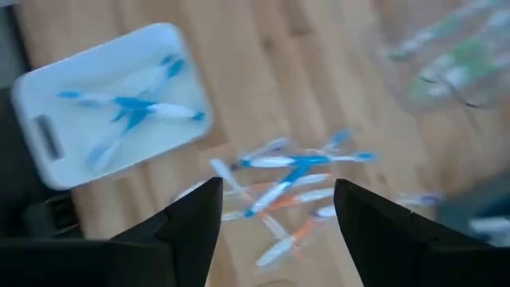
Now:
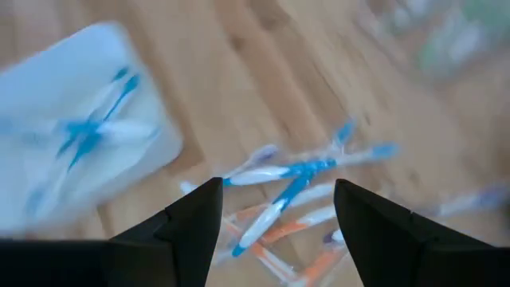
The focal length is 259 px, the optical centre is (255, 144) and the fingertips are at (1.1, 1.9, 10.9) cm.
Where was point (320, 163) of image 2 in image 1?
[318, 158]
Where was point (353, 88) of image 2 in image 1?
[353, 101]
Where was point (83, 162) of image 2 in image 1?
[134, 132]
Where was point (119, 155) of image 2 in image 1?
[164, 130]
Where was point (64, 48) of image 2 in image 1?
[128, 39]
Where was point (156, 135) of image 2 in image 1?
[198, 118]
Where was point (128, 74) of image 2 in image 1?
[173, 60]
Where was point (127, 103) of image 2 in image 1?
[171, 86]
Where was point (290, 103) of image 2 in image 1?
[302, 106]
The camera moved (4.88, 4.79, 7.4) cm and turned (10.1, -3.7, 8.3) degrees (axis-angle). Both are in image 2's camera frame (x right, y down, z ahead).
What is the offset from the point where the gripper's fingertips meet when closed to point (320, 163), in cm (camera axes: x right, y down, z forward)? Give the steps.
Same point in image 1: (318, 158)
Lens distortion: small
With the camera's turn undone = (318, 158) rotated by (-10.1, 3.7, -8.3) degrees = (342, 194)
Parallax in y = 194 − 163 = 31 px
Pixels from centre = 194 − 144 = 50 px
Depth = (focal length × move down − pixels from centre × move ahead) / parallax = (259 × 4.79 − 50 × 7.4) / 31 = (1240.61 − 370) / 31 = 870.61 / 31 = 28.1 cm
Right of the camera = (x − centre x) × depth / focal length = (320 − 255) × 28.1 / 259 = 7.1 cm
Down from the camera = (y − centre y) × depth / focal length = (163 − 144) × 28.1 / 259 = 2.1 cm
From the fingertips = (right, down, depth) − fingertips = (7.1, 2.1, 28.1) − (1.1, 1.9, 10.9) = (6.0, 0.2, 17.2) cm
Between the fingers? no
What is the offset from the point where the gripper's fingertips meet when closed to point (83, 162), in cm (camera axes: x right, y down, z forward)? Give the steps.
Same point in image 1: (134, 132)
Lens distortion: small
With the camera's turn undone = (134, 132) rotated by (-10.1, 3.7, -8.3) degrees = (155, 194)
Parallax in x = 155 − 83 = 72 px
Pixels from centre = 155 − 255 = -100 px
Depth = (focal length × move right − pixels from centre × move ahead) / parallax = (259 × 4.88 − (-100) × 7.4) / 72 = (1263.92 − (-740)) / 72 = 2003.92 / 72 = 27.8 cm
Right of the camera = (x − centre x) × depth / focal length = (83 − 255) × 27.8 / 259 = -18.5 cm
Down from the camera = (y − centre y) × depth / focal length = (162 − 144) × 27.8 / 259 = 1.9 cm
From the fingertips = (right, down, depth) − fingertips = (-18.5, 1.9, 27.8) − (1.1, 1.9, 10.9) = (-19.6, 0.0, 16.9) cm
Between the fingers? no
